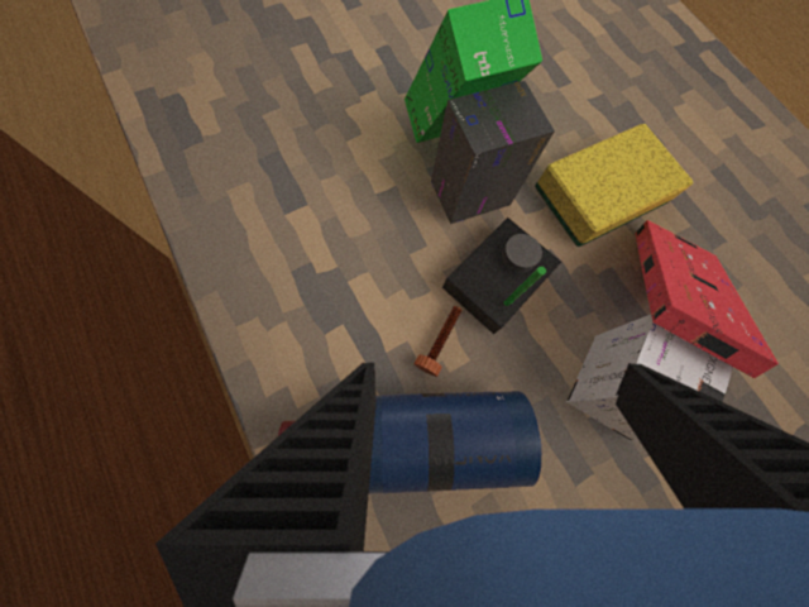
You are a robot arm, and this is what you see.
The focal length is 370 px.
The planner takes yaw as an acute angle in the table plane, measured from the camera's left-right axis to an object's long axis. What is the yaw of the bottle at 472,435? 2°
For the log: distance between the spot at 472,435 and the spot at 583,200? 207 millimeters
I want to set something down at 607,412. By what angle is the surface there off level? 90°
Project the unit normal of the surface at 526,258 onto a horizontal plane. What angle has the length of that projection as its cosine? 89°
